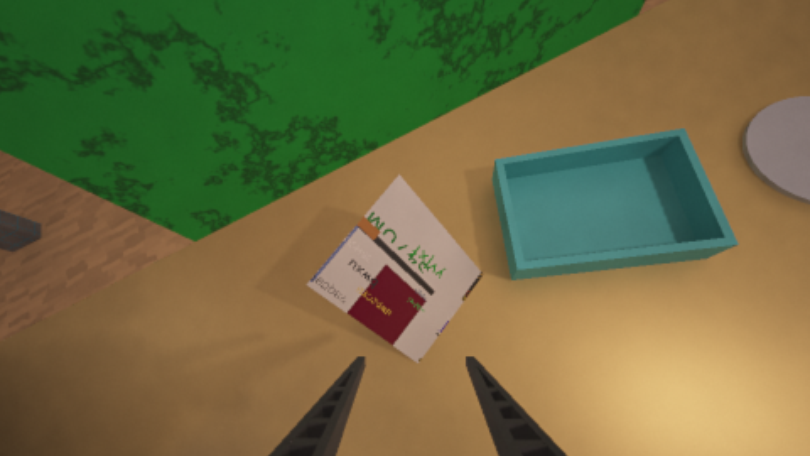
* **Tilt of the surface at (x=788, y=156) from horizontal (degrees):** 0 degrees
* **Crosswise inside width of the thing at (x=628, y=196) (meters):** 0.08 m
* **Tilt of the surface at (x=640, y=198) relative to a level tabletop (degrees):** 0 degrees
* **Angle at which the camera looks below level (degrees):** 63 degrees
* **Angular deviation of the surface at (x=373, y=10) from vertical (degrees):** 0 degrees
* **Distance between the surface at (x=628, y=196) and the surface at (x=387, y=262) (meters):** 0.20 m
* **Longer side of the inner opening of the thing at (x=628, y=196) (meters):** 0.12 m
